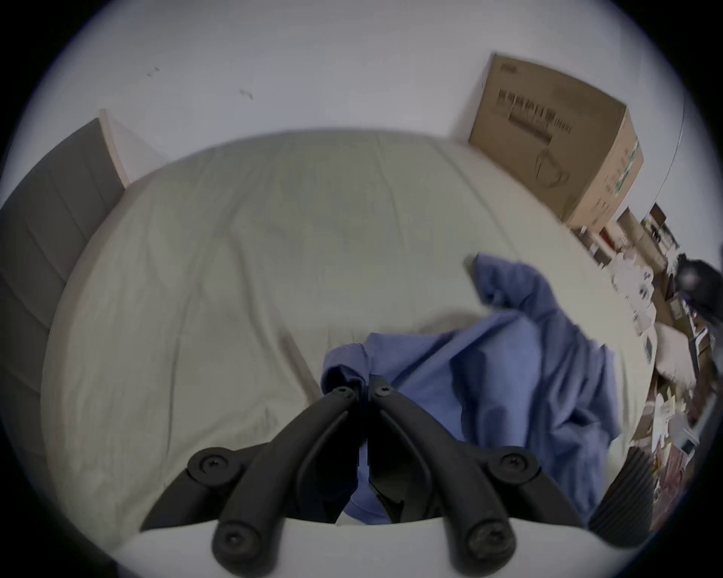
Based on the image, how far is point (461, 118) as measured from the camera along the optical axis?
674 mm

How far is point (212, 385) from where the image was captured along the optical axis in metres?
0.160

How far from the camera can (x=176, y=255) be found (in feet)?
0.793

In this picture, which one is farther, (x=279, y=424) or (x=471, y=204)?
(x=471, y=204)

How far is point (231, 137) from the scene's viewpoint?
53.7 centimetres

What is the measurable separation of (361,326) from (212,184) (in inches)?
17.78

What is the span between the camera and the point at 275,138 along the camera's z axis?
54.6cm

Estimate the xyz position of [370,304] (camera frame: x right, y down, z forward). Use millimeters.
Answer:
(10, 15, 229)

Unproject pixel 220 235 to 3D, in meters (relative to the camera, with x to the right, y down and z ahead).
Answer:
(-0.212, -0.082, 0.270)

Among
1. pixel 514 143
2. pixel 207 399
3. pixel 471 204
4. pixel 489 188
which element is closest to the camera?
pixel 207 399

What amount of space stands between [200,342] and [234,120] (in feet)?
2.480

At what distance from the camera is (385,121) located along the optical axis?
653mm

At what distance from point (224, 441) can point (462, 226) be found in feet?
1.424

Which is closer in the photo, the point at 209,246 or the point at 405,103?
the point at 209,246

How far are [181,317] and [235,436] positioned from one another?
149 mm

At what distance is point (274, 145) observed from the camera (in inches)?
19.87

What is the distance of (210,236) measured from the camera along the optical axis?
0.878ft

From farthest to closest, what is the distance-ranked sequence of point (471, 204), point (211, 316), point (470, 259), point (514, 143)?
point (514, 143), point (471, 204), point (470, 259), point (211, 316)

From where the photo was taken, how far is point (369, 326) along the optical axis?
0.704 feet

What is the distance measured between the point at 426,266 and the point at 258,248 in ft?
0.733

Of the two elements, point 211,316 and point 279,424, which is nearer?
point 279,424

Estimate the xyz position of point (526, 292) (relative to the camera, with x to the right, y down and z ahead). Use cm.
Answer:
(21.1, 0.4, 22.2)

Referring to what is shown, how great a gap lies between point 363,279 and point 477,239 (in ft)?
0.708
